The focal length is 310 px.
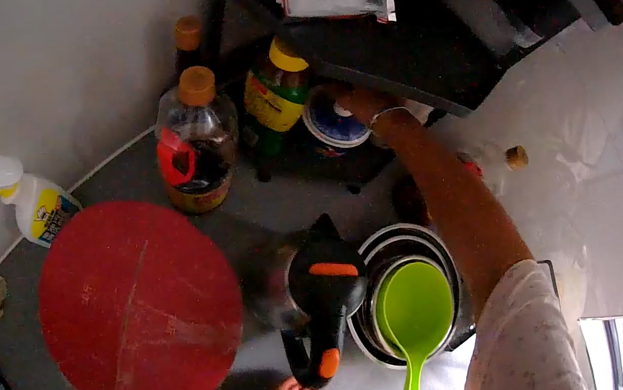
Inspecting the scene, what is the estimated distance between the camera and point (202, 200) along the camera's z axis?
437 mm

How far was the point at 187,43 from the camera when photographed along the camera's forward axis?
0.345 meters

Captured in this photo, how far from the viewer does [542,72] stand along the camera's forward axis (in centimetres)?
69.7

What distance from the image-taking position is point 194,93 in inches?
10.48

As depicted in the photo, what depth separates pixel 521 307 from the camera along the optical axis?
198 mm

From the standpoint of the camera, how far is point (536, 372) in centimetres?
15.5

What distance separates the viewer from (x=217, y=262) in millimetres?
375

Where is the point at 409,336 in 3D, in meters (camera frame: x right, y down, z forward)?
(0.183, 0.256, 0.512)

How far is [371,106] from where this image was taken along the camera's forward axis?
1.263 ft

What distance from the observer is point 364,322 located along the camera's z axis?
1.569ft
